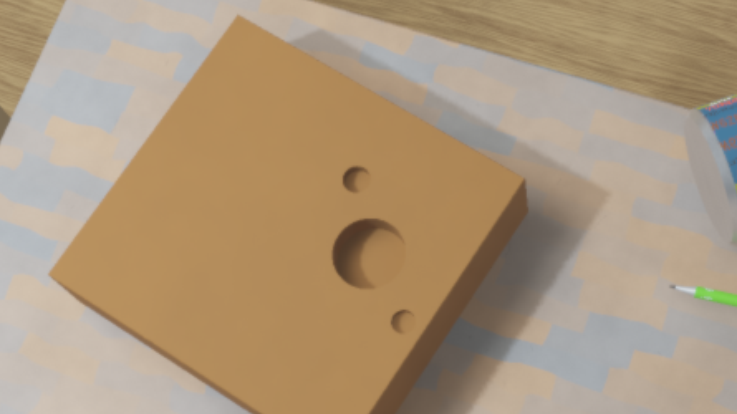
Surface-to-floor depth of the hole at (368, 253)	1.9 centimetres
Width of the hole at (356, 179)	1.7 centimetres
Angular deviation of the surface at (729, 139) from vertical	83°
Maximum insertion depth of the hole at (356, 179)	0.8 centimetres
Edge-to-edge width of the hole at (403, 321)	1.4 centimetres
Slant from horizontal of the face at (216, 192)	0°
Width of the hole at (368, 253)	4.3 centimetres
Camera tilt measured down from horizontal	69°
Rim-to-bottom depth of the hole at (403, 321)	0.5 centimetres
